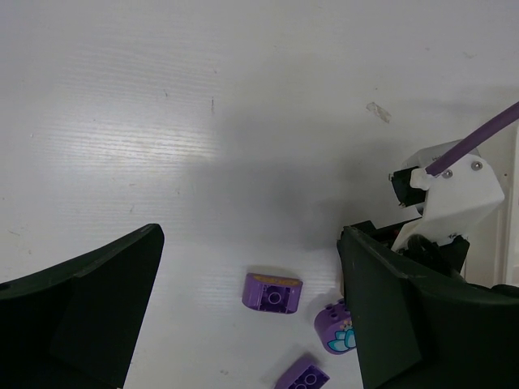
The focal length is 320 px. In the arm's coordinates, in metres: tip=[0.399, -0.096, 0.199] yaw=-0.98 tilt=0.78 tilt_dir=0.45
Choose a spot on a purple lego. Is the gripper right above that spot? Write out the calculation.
Purple lego: pixel (269, 293)
Spot straight below the gripper: (229, 193)
Gap right in the image ~ 0.039 m
Gap up in the image ~ -0.105 m
Image right, in the arm's axes = (cos(yaw), sin(yaw)) = (cos(-0.98), sin(-0.98)) = (0.557, -0.830)
Image up, in the arm's axes = (-sin(yaw), cos(yaw)) = (0.830, 0.557)
Move = gap right * image right + gap up * image up = 0.039 * (0.557, -0.830) + (-0.105) * (0.830, 0.557) = (-0.065, -0.091) m
New position = tip + move = (0.399, -0.096) + (-0.065, -0.091) = (0.334, -0.187) m
Distance to move = sqrt((-0.065)**2 + (-0.091)**2) = 0.112 m
Lined up (within 0.02 m)? 0.112 >= 0.02, so no
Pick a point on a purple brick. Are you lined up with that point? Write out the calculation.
Purple brick: pixel (303, 376)
Spot straight below the gripper: (229, 193)
Gap right in the image ~ 0.080 m
Gap up in the image ~ -0.205 m
Image right, in the arm's axes = (cos(yaw), sin(yaw)) = (cos(-0.98), sin(-0.98)) = (0.557, -0.830)
Image up, in the arm's axes = (-sin(yaw), cos(yaw)) = (0.830, 0.557)
Move = gap right * image right + gap up * image up = 0.080 * (0.557, -0.830) + (-0.205) * (0.830, 0.557) = (-0.126, -0.181) m
New position = tip + move = (0.399, -0.096) + (-0.126, -0.181) = (0.273, -0.277) m
Distance to move = sqrt((-0.126)**2 + (-0.181)**2) = 0.221 m
Lined up (within 0.02 m)? 0.221 >= 0.02, so no
